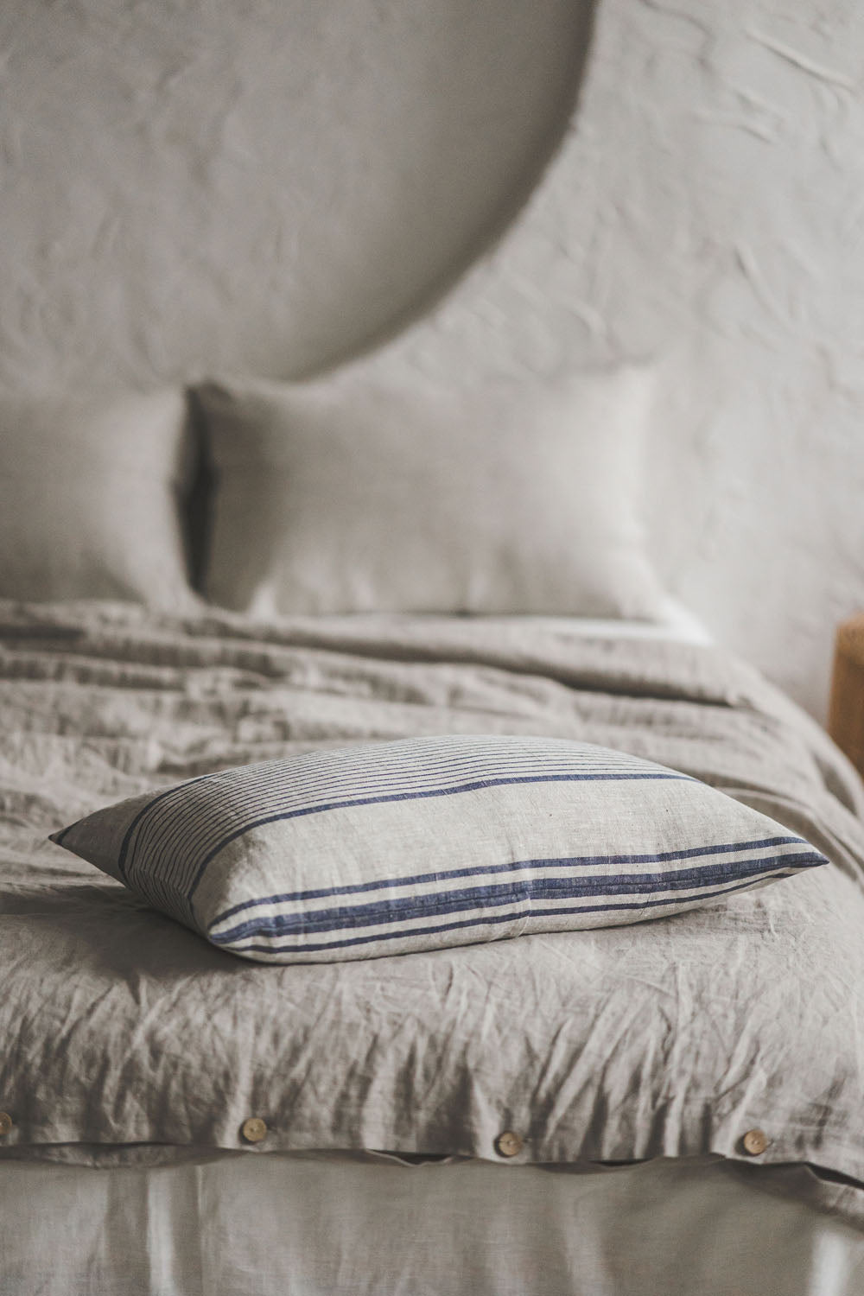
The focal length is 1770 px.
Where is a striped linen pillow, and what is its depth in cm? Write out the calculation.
Position in the image: (430, 845)
Opposite edges: (62, 845), (803, 840)
Size in the image = √((803 - 62)² + (845 - 840)²) = 741 px
Actual size ≈ 70.0 cm
Depth = focal length · actual size / size in the image = 1770 · 70.0 / 741 = 167.2 cm
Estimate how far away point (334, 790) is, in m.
1.683
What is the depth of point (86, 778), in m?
2.133
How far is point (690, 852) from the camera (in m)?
1.711
